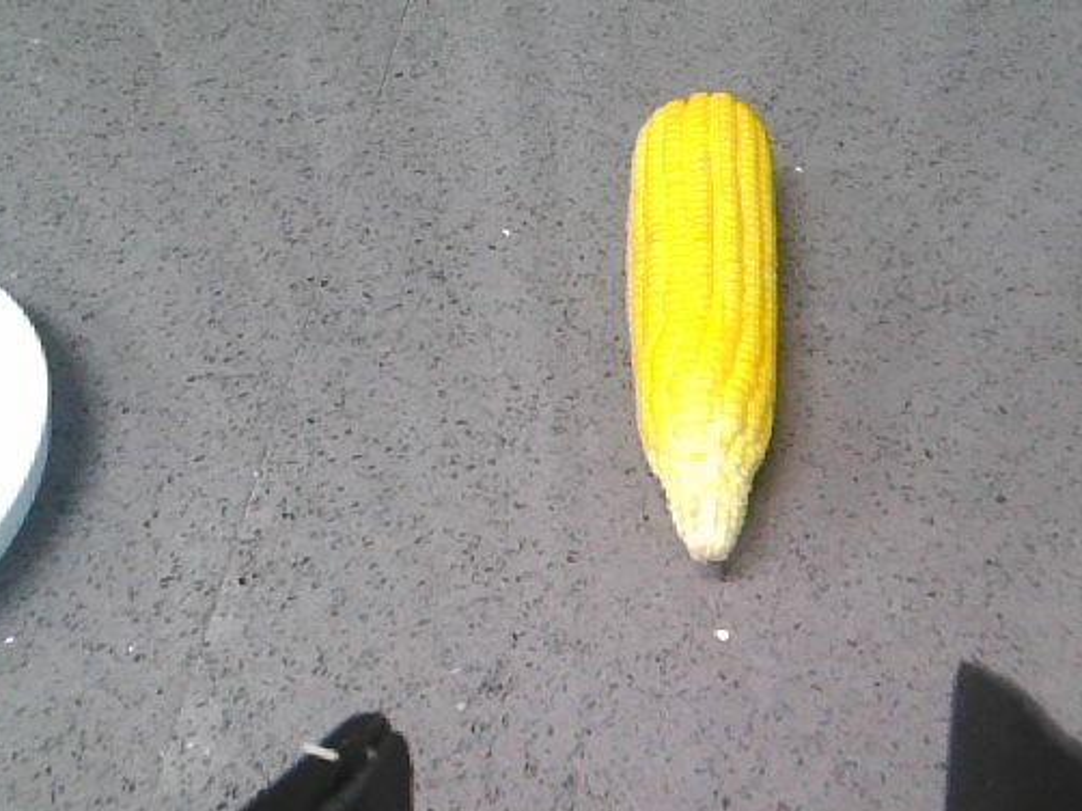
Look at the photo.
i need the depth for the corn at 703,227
About 34.2 cm.
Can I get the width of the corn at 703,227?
About 4.5 cm.
